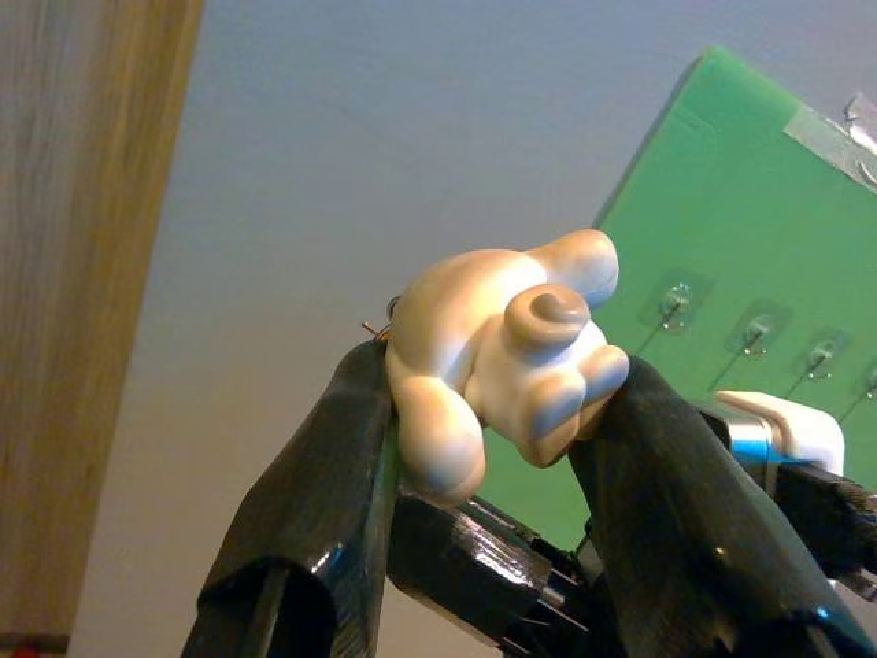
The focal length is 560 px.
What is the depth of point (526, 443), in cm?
7.9
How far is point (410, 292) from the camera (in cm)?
9.2
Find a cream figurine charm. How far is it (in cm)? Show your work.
Location: (500, 351)
Endpoints: (391, 391), (618, 347)
Apparent size = √((618 - 391)² + (391 - 347)²) = 231 px
Real size ≈ 3.4 cm
Distance from the camera = focal length × real size / apparent size = 560 × 3.4 / 231 = 8.2 cm
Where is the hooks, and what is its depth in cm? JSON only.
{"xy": [752, 335], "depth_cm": 46.6}
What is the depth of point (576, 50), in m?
0.352
